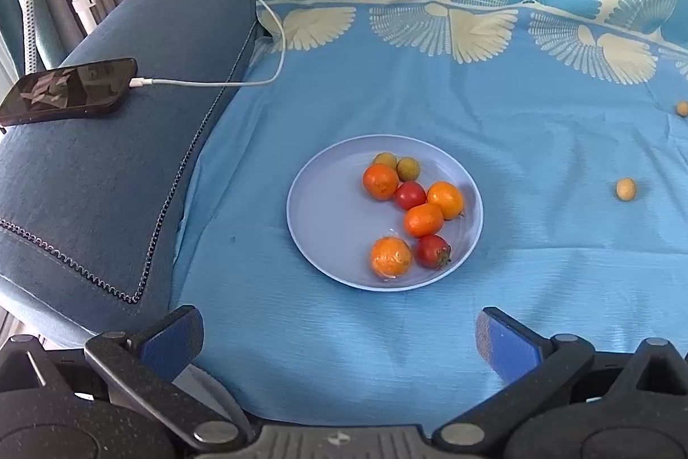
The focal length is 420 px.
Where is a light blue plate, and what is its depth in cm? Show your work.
Location: (336, 220)
Opposite edges: (286, 213), (482, 213)
Apparent span = 482 - 286 = 196 px
Real span ~ 19.9 cm
Distance from the camera = focal length * real span / apparent span = 420 * 19.9 / 196 = 42.6 cm
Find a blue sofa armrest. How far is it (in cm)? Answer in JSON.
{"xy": [67, 227], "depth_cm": 28.9}
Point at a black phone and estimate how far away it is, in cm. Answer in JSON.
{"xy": [86, 90], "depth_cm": 34.5}
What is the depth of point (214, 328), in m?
0.371
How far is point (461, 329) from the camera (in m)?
0.356
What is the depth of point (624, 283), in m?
0.360
